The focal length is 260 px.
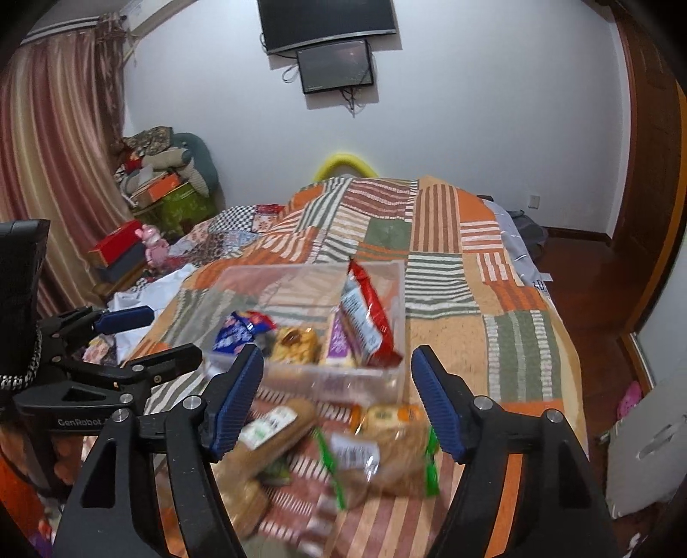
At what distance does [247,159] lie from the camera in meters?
1.56

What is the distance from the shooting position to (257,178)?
64.50 inches

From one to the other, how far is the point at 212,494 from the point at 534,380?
0.32m

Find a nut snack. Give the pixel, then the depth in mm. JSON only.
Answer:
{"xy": [296, 343], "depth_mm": 299}

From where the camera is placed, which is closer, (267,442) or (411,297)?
(267,442)

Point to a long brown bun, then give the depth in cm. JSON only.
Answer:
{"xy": [274, 429], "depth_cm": 19.9}

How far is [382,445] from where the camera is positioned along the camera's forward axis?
0.17 metres

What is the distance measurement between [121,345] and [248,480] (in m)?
0.72

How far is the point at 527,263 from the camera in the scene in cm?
51.2

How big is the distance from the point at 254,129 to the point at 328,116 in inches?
19.07

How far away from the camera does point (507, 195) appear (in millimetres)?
1392

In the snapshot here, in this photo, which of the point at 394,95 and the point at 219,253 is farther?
the point at 394,95

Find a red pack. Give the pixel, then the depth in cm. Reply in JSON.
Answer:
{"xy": [369, 318], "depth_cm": 22.9}

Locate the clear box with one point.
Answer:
(240, 279)

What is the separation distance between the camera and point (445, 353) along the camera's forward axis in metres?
0.28

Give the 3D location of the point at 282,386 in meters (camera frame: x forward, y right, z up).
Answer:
(0.267, -0.057, -0.108)

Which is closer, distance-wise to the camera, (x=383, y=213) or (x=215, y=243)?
(x=383, y=213)

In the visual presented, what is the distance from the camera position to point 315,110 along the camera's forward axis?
1305 millimetres

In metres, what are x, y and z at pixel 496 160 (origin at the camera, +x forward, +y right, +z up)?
(1.272, 0.979, 0.760)

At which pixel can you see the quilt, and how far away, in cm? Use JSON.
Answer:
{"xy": [447, 274], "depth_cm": 51.2}

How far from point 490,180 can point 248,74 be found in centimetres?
163.7

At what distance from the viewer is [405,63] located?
103.1 centimetres
